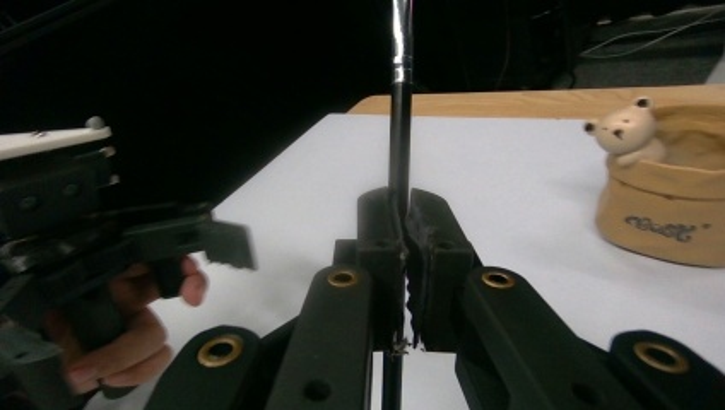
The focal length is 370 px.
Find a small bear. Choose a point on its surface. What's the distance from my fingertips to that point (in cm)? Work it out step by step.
Where the fingertips would meet: pixel (391, 226), depth ≈ 11.2 cm
Small bear: pixel (623, 132), depth ≈ 20.0 cm
Ahead = object depth − fingertip depth = 20.0 − 11.2 = 8.8 cm
Right of the fingertips ≈ 13.3 cm
Down from the fingertips ≈ -4.6 cm
Distance = √(ahead² + right² + down²) = √(8.8² + 13.3² + (-4.6)²) = 16.6 cm
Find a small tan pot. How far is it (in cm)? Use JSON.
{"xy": [660, 210], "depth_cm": 21.2}
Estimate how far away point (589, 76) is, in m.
1.559
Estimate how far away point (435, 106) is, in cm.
57.6
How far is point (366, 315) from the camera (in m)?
0.063
